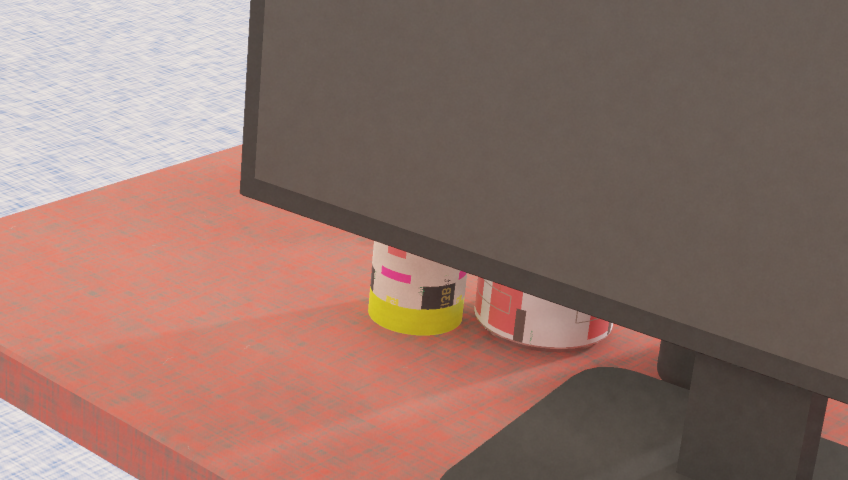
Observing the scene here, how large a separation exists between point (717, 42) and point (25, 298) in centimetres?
40.4

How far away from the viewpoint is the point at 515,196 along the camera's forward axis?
0.855 m

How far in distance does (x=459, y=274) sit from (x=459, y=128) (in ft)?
0.473

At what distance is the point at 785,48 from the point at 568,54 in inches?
3.91

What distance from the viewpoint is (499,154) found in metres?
0.853

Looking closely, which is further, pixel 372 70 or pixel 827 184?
pixel 372 70

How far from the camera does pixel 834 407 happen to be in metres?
0.959

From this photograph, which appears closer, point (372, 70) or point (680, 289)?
point (680, 289)

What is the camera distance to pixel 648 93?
0.803 meters

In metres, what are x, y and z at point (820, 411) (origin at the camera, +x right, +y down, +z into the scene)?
(0.174, 0.075, 0.836)

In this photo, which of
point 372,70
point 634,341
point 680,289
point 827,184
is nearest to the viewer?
point 827,184

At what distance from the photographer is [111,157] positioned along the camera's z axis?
129.96 inches

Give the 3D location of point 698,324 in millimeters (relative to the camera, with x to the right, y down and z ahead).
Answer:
(119, 37, 824)

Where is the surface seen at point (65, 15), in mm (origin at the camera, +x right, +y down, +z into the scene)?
(-752, -471, 3993)

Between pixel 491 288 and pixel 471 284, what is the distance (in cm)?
6.8

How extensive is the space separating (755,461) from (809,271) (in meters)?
0.101

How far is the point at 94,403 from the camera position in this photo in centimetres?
89.8

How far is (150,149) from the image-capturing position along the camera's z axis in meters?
3.351

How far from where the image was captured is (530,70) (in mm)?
831

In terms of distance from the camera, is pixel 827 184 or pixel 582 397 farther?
pixel 582 397

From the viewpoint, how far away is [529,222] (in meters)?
0.855

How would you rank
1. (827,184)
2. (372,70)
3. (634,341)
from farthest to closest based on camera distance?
(634,341), (372,70), (827,184)

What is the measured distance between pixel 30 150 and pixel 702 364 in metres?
2.593
